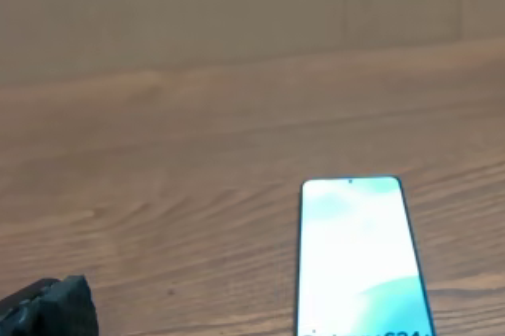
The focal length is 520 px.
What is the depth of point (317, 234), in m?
0.344
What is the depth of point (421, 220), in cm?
36.6
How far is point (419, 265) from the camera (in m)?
0.329
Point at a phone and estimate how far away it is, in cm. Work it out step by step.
Position in the image: (359, 273)
Opposite edges: (297, 277), (421, 273)
Span in the image = √((421 − 297)² + (277 − 273)²) = 124 px
Actual span ≈ 7.5 cm
Distance = focal length × actual span ÷ span in the image = 520 × 7.5 ÷ 124 = 31.5 cm
